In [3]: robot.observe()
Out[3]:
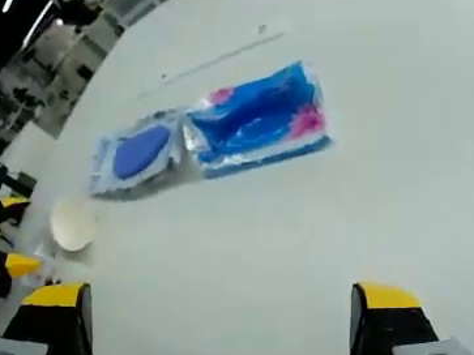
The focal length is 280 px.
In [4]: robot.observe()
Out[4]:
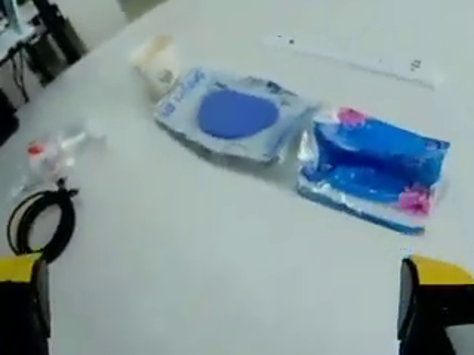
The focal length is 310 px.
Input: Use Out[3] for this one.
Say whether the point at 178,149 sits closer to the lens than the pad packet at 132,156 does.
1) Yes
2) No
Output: 1
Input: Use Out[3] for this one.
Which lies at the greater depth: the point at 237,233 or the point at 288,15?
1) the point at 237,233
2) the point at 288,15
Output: 2
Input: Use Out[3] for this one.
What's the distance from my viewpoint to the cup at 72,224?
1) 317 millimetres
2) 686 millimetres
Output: 1
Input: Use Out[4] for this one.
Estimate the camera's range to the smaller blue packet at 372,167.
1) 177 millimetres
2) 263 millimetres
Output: 2
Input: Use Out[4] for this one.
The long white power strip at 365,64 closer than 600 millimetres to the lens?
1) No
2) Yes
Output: 2
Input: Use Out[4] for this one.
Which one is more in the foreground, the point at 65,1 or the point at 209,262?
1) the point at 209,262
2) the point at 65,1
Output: 1
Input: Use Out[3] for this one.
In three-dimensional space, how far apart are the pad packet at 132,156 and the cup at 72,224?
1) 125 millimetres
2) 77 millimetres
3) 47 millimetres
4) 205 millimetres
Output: 1
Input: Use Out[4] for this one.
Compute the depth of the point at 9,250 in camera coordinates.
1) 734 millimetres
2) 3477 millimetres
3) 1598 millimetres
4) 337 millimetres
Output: 4
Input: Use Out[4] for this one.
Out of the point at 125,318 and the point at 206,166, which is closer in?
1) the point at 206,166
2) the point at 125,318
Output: 2
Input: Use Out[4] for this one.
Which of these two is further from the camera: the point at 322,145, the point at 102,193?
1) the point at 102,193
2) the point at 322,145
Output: 1
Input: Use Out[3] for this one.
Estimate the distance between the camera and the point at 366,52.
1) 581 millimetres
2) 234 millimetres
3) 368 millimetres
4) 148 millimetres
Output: 2
